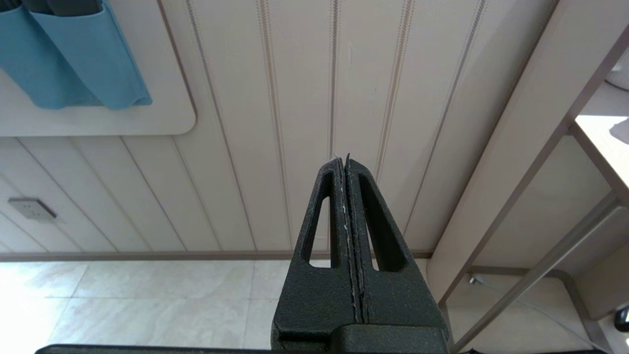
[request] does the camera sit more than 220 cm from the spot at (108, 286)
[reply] Nope
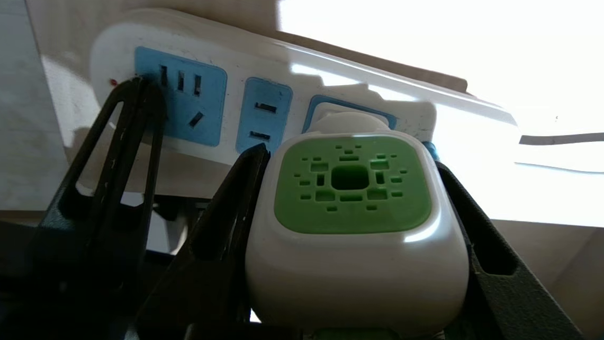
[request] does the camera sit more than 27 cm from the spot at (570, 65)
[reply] Nope
